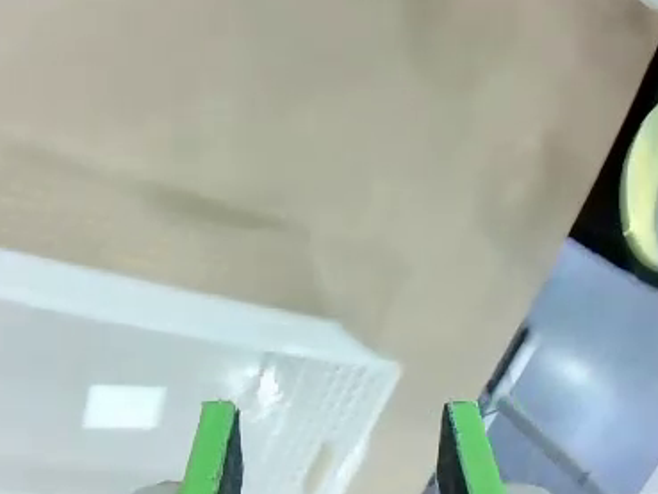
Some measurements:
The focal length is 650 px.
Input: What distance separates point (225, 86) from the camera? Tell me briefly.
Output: It's about 35.6 centimetres away.
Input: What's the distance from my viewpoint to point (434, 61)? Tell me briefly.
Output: It's about 41.0 centimetres away.
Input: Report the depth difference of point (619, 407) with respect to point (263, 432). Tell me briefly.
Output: 214.1 centimetres farther.
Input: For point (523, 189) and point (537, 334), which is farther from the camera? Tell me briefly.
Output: point (537, 334)
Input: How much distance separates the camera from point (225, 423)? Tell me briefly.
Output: It's about 13.4 centimetres away.
